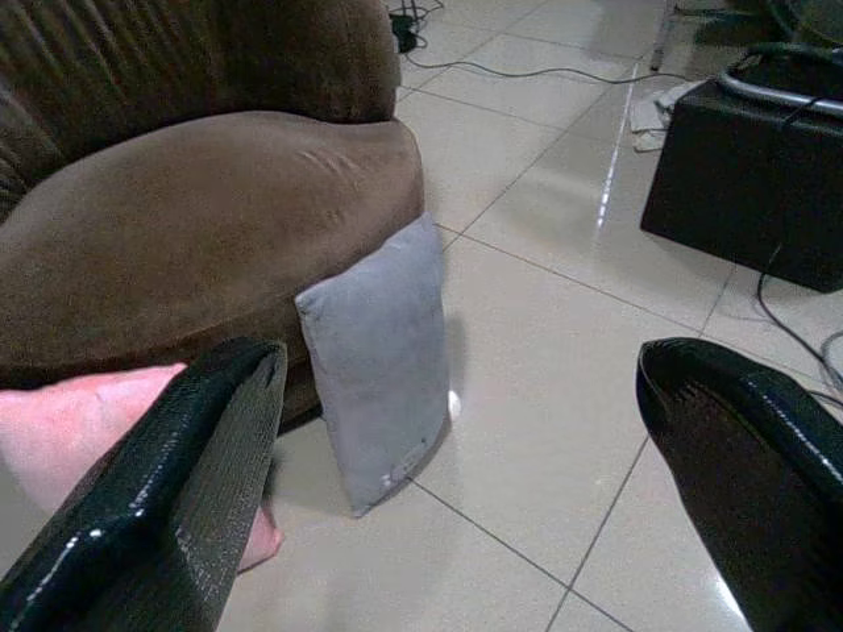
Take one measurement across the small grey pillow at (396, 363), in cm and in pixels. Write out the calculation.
Real span ≈ 18.1 cm
Edge pixels: (316, 383), (443, 352)
Apparent span = √((443 - 316)² + (383 - 352)²) = 131 px
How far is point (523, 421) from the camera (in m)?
0.901
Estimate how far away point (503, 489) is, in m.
0.830
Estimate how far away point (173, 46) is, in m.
0.904
